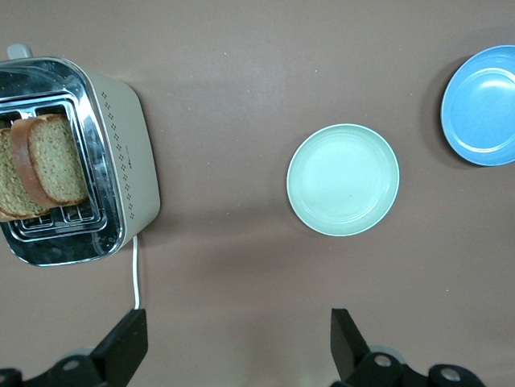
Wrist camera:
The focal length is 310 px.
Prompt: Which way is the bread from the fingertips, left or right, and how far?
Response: 22.4 cm to the left.

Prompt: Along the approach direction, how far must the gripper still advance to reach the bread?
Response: 18.6 cm.

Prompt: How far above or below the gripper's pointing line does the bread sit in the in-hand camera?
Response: 8.1 cm up.

